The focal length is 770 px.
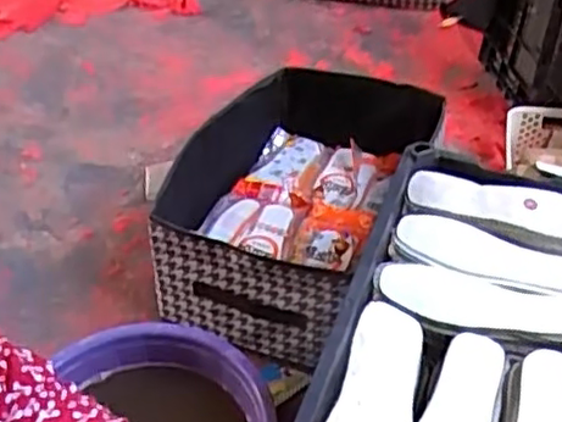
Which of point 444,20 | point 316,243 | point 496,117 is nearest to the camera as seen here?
point 316,243

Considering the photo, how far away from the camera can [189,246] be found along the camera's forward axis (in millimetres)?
967

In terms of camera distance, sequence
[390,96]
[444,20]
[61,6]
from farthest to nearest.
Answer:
[61,6] → [444,20] → [390,96]

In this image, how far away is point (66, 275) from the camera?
1204 mm

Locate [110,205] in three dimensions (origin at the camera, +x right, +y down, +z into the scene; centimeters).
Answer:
(-29.1, -0.9, 133.1)

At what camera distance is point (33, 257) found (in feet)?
3.979

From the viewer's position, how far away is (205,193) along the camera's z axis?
1.199 m

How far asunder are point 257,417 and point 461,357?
24.6cm

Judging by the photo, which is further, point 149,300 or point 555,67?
point 555,67

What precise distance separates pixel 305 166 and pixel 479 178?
42.4 cm

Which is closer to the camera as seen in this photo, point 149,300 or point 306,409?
point 306,409

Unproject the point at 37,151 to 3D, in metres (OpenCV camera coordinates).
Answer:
(-0.445, -0.108, 1.426)

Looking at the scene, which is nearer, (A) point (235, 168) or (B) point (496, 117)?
(A) point (235, 168)

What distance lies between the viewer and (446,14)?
173.7 cm

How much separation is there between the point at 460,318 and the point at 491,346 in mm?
41

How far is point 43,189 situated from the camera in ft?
4.473

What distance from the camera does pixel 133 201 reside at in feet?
4.342

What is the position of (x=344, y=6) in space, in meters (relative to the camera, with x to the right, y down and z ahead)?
(0.144, -0.465, 1.759)

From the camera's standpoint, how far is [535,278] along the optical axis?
2.667ft

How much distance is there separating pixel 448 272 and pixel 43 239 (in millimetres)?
696

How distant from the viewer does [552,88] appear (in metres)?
1.372

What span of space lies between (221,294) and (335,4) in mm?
1005

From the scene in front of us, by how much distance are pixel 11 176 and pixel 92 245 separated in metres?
0.271
